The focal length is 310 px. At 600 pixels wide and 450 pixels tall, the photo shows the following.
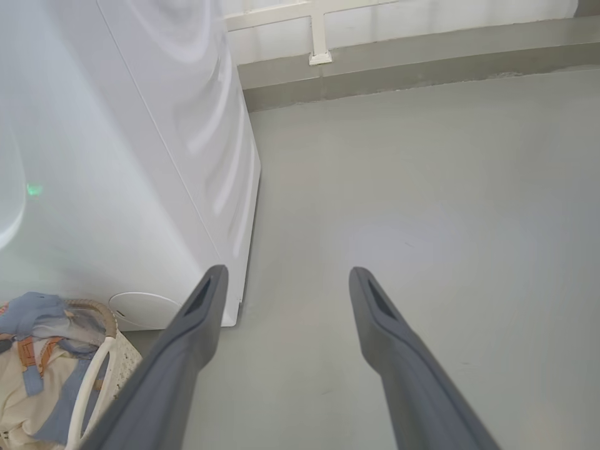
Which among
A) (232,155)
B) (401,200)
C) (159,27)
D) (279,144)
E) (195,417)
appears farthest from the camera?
(279,144)

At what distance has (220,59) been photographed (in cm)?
46.3

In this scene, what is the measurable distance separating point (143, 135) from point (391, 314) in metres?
0.244

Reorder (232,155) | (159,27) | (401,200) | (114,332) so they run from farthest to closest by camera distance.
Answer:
(401,200)
(232,155)
(114,332)
(159,27)

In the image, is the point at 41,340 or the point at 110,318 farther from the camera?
the point at 110,318

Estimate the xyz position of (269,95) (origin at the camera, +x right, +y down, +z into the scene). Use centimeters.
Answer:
(-9.3, -38.9, 92.9)

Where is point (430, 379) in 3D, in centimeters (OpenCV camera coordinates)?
(2.9, 3.4, 7.0)

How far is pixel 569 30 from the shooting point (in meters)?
0.899

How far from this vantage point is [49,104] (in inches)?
7.78

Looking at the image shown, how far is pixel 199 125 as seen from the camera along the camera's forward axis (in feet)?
1.202

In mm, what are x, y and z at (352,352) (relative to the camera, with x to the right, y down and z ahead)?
(68, 165, 407)

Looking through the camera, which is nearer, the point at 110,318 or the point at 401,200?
the point at 110,318

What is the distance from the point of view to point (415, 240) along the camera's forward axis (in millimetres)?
527

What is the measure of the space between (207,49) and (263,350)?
0.416m

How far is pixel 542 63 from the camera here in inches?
34.24

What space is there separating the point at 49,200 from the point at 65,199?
0.69 inches

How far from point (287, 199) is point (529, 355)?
1.485 ft

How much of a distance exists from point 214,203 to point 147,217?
12.7cm

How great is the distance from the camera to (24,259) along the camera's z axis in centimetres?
32.0

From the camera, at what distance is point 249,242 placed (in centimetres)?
55.9

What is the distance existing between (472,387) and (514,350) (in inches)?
2.93

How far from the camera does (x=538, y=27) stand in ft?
3.095

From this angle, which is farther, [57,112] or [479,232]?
[479,232]
